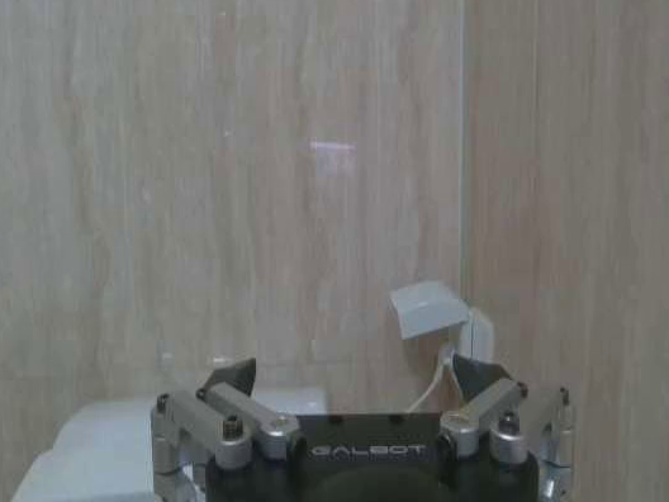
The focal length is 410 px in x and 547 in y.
The estimated depth of the spot at pixel 668,486 from the camera is 31 centimeters.
Of the spot at pixel 613,481 and the spot at pixel 218,263, the lower depth value goes to the spot at pixel 613,481.
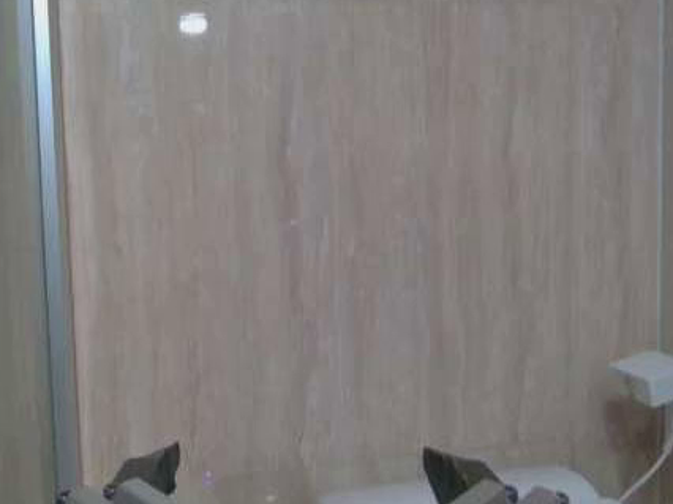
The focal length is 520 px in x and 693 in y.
The estimated depth of the spot at pixel 602,452 from the camera is 89 centimeters.
Of the spot at pixel 602,116 and the spot at pixel 108,138, the lower depth value goes to the spot at pixel 108,138.
